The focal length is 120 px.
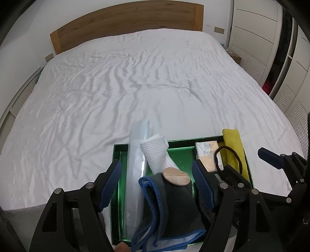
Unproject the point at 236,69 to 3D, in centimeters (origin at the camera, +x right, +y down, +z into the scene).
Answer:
(45.8, -34.2, 49.0)

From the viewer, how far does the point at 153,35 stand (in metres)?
0.73

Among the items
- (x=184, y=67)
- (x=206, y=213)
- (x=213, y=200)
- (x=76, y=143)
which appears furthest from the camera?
(x=184, y=67)

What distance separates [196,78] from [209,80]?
5.4 centimetres

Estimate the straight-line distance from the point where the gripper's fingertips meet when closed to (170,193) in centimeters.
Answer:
7.5

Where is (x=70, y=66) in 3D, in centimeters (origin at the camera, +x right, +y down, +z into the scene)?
(-64.0, -47.9, 63.0)

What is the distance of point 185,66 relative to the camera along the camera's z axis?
0.51 m

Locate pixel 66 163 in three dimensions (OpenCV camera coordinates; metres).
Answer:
(-0.227, 0.084, 0.238)

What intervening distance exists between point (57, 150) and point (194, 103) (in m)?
0.45

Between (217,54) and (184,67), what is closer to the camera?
(184,67)

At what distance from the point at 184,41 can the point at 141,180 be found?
92.4 centimetres

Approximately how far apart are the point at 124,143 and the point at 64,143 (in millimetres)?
190

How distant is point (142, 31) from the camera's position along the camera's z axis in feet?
2.55

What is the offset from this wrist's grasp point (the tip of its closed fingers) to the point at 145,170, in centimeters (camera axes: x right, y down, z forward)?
(-1.7, 3.9, 8.4)

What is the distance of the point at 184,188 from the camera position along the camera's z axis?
0.579 feet

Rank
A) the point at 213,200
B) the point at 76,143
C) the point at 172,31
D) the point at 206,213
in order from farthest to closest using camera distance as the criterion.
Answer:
the point at 172,31, the point at 76,143, the point at 206,213, the point at 213,200

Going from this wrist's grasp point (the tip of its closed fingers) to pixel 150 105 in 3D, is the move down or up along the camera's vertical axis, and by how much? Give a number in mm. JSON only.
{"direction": "up", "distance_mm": 111}

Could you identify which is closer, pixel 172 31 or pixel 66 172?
pixel 66 172

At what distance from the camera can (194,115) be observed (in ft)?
1.07

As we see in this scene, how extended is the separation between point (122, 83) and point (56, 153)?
13.72 inches

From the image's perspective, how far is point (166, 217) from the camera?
13.6cm

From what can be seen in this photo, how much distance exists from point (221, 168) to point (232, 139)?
7.3 cm

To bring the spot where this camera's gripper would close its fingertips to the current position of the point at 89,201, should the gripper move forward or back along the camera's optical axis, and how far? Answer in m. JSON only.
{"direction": "back", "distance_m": 0.070}

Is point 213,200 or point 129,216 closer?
point 213,200

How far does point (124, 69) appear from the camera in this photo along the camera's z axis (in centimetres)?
51.2

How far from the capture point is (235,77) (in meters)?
0.44

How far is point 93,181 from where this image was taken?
22.1 cm
